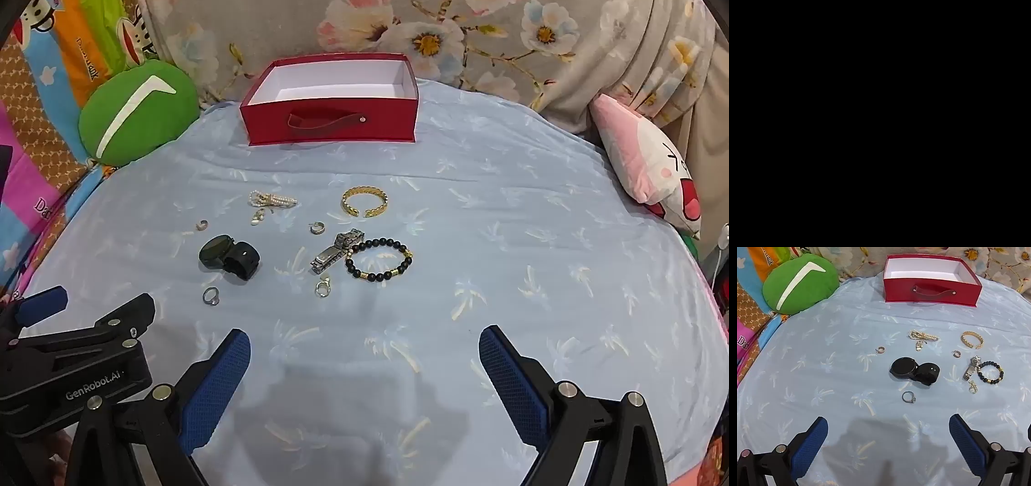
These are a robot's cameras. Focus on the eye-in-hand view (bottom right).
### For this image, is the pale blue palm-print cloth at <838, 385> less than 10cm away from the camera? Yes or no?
No.

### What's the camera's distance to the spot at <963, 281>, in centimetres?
Approximately 49.2cm.

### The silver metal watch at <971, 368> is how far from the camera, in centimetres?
Approximately 25.8cm.

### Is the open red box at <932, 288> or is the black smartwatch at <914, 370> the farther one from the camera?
The open red box.

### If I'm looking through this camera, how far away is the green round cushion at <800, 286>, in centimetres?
Approximately 48.4cm.

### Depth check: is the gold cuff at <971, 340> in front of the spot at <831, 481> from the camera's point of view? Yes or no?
No.

